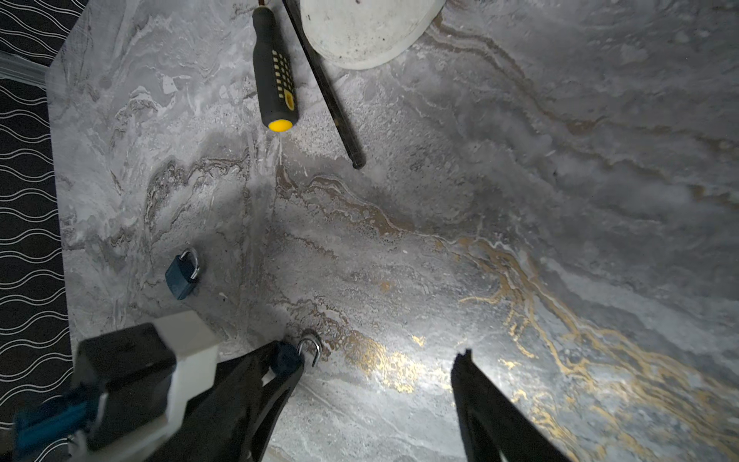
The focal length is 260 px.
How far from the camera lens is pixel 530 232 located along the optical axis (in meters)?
0.140

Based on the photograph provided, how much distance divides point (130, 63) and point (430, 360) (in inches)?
19.85

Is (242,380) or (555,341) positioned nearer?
(242,380)

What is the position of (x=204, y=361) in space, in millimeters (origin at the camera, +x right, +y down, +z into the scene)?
(-73, 61, 124)

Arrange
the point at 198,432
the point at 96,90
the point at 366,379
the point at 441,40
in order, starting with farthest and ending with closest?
the point at 96,90 → the point at 366,379 → the point at 441,40 → the point at 198,432

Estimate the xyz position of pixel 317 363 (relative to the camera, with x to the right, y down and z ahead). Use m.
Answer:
(-0.033, 0.108, 0.215)

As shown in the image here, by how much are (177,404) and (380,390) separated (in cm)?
12.5

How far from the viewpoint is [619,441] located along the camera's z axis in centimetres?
12.5

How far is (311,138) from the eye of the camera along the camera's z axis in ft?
0.690

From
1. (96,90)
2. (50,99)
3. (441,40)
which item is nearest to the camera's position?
(441,40)

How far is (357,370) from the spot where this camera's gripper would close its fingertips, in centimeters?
11.5

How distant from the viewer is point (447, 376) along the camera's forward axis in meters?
0.164

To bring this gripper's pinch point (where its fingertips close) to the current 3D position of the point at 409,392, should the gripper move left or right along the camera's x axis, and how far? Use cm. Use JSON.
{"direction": "right", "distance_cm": 3.7}

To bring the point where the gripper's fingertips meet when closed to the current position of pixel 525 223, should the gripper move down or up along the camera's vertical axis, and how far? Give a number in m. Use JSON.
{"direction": "up", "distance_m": 0.051}

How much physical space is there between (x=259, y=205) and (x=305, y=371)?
0.145m

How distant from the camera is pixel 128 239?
37.9cm

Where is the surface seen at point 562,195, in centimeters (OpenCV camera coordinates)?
(10.6, -1.4, 13.3)

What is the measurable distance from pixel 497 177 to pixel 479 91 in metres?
0.048

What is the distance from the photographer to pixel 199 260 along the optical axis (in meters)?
0.291

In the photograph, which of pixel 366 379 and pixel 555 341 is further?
pixel 366 379

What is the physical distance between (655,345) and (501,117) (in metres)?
0.124

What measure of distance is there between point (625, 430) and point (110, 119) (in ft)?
2.058

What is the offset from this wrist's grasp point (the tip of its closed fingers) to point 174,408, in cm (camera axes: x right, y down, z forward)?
(-8.3, 2.9, 2.5)

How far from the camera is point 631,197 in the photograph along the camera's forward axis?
0.395 ft

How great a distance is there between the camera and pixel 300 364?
21.7 centimetres

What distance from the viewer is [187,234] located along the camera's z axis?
11.93 inches

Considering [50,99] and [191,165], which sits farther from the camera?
[50,99]
